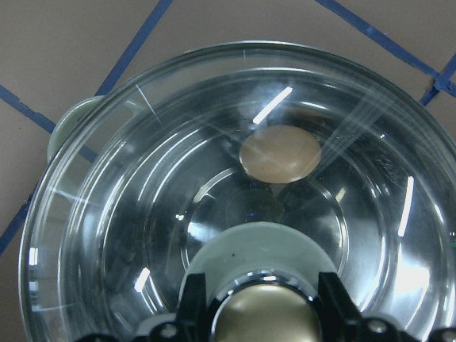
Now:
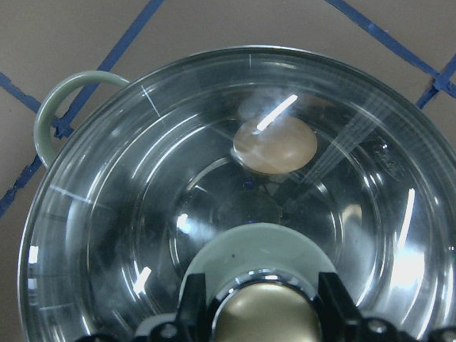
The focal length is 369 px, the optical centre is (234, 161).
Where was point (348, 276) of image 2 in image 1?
[353, 280]
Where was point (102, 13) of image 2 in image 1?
[104, 28]
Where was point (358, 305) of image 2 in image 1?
[362, 308]
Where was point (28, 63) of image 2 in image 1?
[34, 80]
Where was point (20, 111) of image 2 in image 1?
[29, 128]
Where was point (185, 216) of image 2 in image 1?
[195, 225]
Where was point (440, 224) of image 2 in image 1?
[442, 231]
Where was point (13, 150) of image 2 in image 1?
[25, 166]
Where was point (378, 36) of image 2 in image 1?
[378, 39]
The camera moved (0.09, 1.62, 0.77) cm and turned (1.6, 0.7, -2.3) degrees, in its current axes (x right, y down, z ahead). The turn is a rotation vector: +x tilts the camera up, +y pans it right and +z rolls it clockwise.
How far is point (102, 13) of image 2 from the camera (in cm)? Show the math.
In image 1: (104, 28)
Lens distortion: small
Corrected for the turn = (104, 28) rotated by (-1.6, -0.7, 2.3) degrees = (105, 34)
Parallax in y = 34 − 13 = 21 px
Pixels from centre = 34 − 161 = -127 px
Depth = (focal length × move down − pixels from centre × move ahead) ÷ parallax = (369 × 1.62 − (-127) × 0.77) ÷ 21 = (597.78 − (-97.79)) ÷ 21 = 695.57 ÷ 21 = 33.1 cm
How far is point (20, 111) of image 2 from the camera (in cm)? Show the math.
In image 1: (29, 128)
Lens distortion: small
Corrected for the turn = (29, 128) rotated by (-1.6, -0.7, 2.3) degrees = (25, 130)
Parallax in y = 130 − 111 = 19 px
Pixels from centre = 130 − 161 = -31 px
Depth = (focal length × move down − pixels from centre × move ahead) ÷ parallax = (369 × 1.62 − (-31) × 0.77) ÷ 19 = (597.78 − (-23.87)) ÷ 19 = 621.65 ÷ 19 = 32.7 cm
